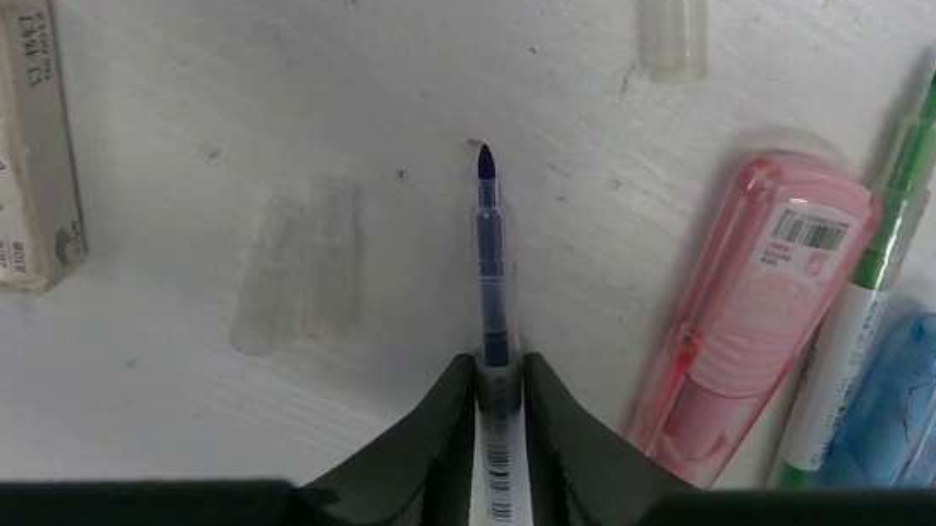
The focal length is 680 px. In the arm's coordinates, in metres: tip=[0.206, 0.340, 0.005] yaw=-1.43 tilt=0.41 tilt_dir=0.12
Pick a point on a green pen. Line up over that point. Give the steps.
Green pen: at (878, 280)
Where the gripper would land: (499, 353)
Error right in the image ~ 0.076 m
Error up in the image ~ 0.023 m
Image right, in the arm's axes = (cos(yaw), sin(yaw)) = (cos(-1.43), sin(-1.43)) = (0.140, -0.990)
Image up, in the arm's axes = (-sin(yaw), cos(yaw)) = (0.990, 0.140)
Move = error right * image right + error up * image up = 0.076 * (0.140, -0.990) + 0.023 * (0.990, 0.140) = (0.033, -0.072) m
New position = tip + move = (0.206, 0.340) + (0.033, -0.072) = (0.239, 0.268) m
Length of the move = sqrt(0.033**2 + (-0.072)**2) = 0.079 m
Lined up to begin with (within 0.02 m)? 0.079 >= 0.02, so no
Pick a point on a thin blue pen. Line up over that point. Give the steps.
Thin blue pen: at (487, 245)
Where the gripper would land: (499, 353)
Error right in the image ~ -0.002 m
Error up in the image ~ 0.029 m
Image right, in the arm's axes = (cos(yaw), sin(yaw)) = (cos(-1.43), sin(-1.43)) = (0.140, -0.990)
Image up, in the arm's axes = (-sin(yaw), cos(yaw)) = (0.990, 0.140)
Move = error right * image right + error up * image up = -0.002 * (0.140, -0.990) + 0.029 * (0.990, 0.140) = (0.028, 0.006) m
New position = tip + move = (0.206, 0.340) + (0.028, 0.006) = (0.234, 0.346) m
Length of the move = sqrt(0.028**2 + 0.006**2) = 0.029 m
Lined up to begin with (within 0.02 m)? 0.029 >= 0.02, so no
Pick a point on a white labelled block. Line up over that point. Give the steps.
White labelled block: at (9, 134)
Where the gripper would land: (499, 353)
Error right in the image ~ -0.080 m
Error up in the image ~ 0.055 m
Image right, in the arm's axes = (cos(yaw), sin(yaw)) = (cos(-1.43), sin(-1.43)) = (0.140, -0.990)
Image up, in the arm's axes = (-sin(yaw), cos(yaw)) = (0.990, 0.140)
Move = error right * image right + error up * image up = -0.080 * (0.140, -0.990) + 0.055 * (0.990, 0.140) = (0.043, 0.087) m
New position = tip + move = (0.206, 0.340) + (0.043, 0.087) = (0.249, 0.427) m
Length of the move = sqrt(0.043**2 + 0.087**2) = 0.097 m
Lined up to begin with (within 0.02 m)? 0.097 >= 0.02, so no
